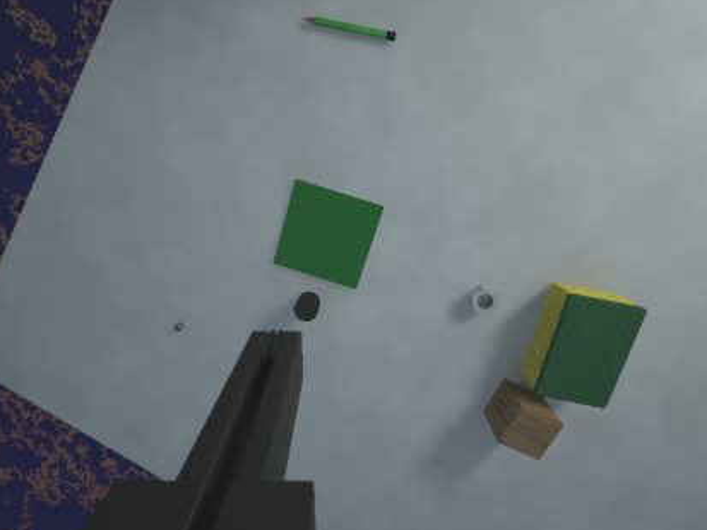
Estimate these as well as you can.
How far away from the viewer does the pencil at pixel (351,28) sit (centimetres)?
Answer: ~30.4cm
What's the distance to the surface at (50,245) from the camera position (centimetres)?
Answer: ~38.5cm
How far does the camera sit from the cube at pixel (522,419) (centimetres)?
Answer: ~37.2cm
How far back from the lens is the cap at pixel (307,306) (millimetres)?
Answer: ~371mm
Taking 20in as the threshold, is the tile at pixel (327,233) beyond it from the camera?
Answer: Nope
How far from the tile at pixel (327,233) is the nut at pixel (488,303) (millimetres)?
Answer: ~187mm
